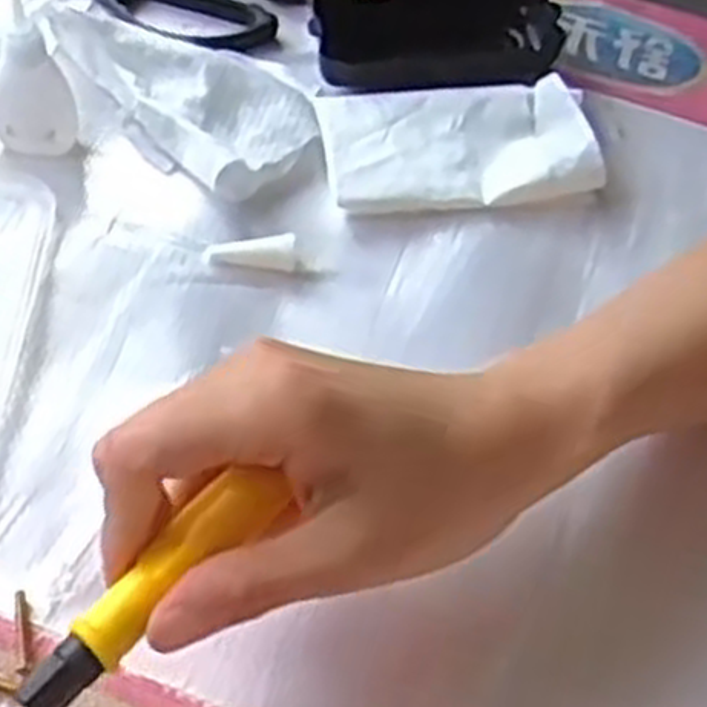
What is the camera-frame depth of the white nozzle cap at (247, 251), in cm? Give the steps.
Edges: (209, 261), (297, 250)
Actual size across the view ~ 3.5 cm
Size in the image = sqrt((297 - 209)**2 + (261 - 250)**2) = 89 px
Focal length ~ 1190 px
Distance from the camera = focal length * actual size / size in the image = 1190 * 3.5 / 89 = 46.8 cm
